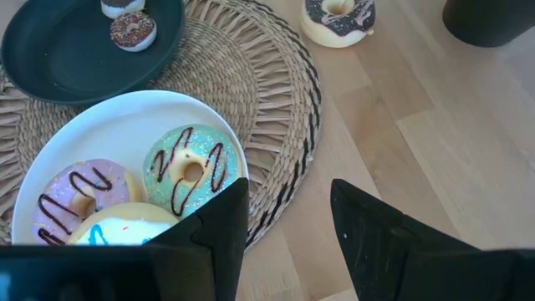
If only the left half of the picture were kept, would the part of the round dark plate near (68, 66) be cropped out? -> No
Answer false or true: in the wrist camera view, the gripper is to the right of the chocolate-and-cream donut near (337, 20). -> False
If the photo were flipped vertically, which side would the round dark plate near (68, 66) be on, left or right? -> Left
